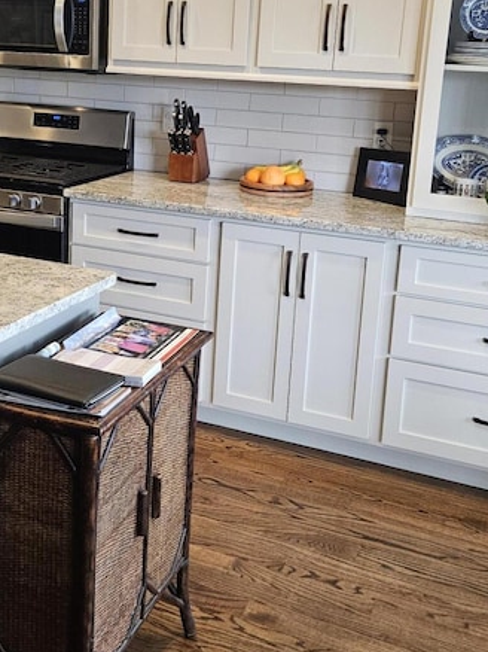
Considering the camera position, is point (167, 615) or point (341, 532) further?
point (341, 532)

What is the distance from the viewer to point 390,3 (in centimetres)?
288

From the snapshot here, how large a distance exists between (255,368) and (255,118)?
112 cm

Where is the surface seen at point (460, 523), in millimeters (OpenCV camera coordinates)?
(709, 639, 2837)

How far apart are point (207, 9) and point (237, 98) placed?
1.51 ft

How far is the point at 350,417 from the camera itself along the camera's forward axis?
10.0 feet

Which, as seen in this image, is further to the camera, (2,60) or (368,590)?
(2,60)

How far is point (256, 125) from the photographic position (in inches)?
137

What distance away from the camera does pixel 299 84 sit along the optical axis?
3.20m

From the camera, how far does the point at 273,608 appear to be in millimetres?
2334

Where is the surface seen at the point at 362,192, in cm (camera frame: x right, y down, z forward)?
(48, -55, 332)

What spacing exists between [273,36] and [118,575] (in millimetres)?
2149

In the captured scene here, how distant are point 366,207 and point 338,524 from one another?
3.86 feet

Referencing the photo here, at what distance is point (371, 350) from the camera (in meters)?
2.95

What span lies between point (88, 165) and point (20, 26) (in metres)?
0.69

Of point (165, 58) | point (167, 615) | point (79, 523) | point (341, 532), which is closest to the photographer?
point (79, 523)

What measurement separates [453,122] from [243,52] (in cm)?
85

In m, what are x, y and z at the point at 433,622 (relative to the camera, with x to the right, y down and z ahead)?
(0.50, 0.79, 2.34)

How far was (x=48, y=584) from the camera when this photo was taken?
161cm

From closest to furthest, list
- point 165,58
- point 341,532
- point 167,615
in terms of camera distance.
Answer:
point 167,615, point 341,532, point 165,58

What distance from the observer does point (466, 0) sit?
279 centimetres

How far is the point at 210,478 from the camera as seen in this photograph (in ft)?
9.68

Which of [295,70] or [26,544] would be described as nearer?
[26,544]
